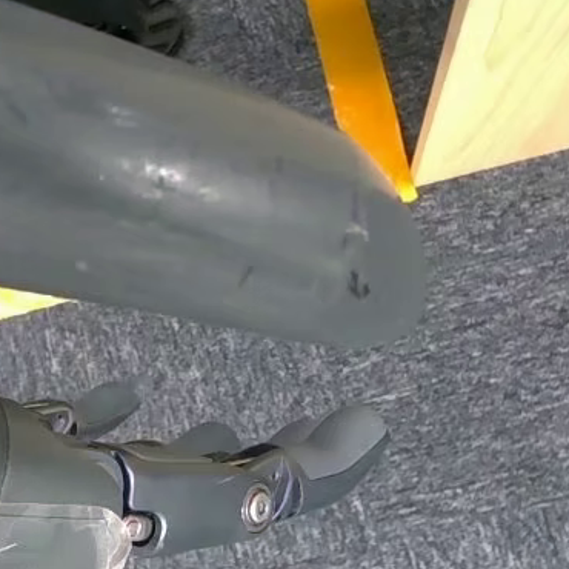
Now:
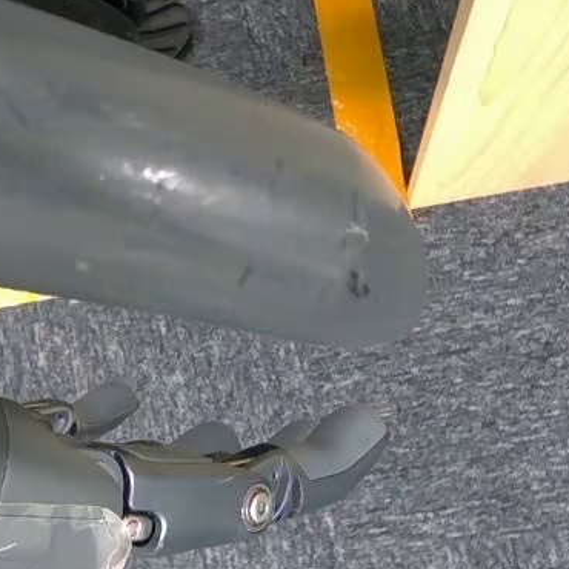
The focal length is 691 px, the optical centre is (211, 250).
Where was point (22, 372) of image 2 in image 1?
[36, 380]
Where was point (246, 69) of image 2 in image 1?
[240, 61]
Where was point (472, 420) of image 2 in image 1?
[494, 392]
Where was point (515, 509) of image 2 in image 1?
[544, 478]
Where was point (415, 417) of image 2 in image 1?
[437, 394]
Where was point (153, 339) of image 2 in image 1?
[166, 336]
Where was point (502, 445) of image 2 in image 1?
[525, 415]
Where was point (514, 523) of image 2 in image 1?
[544, 492]
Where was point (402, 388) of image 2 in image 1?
[420, 366]
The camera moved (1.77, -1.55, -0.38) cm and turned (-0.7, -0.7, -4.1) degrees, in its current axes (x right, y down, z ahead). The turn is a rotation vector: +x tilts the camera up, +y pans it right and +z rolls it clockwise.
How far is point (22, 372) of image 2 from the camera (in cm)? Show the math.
In image 1: (36, 380)
Lens distortion: small
Without the rotation = (36, 380) rotated by (0.7, 0.7, 4.1) degrees = (37, 358)
Disparity in x = 37 - 22 = 15 px
Pixels from centre = 37 - 211 = -174 px
Depth = (focal length * move right - pixels from centre * move ahead) / disparity = (691 * 1.77 - (-174) * (-0.38)) / 15 = (1223.07 - 66.12) / 15 = 1156.95 / 15 = 77.1 cm
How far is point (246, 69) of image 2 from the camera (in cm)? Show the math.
In image 1: (240, 61)
Lens distortion: small
Without the rotation = (240, 61) rotated by (0.7, 0.7, 4.1) degrees = (262, 55)
Disparity in x = 262 - 246 = 16 px
Pixels from centre = 262 - 211 = 51 px
Depth = (focal length * move right - pixels from centre * move ahead) / disparity = (691 * 1.77 - 51 * (-0.38)) / 16 = (1223.07 - (-19.38)) / 16 = 1242.45 / 16 = 77.7 cm
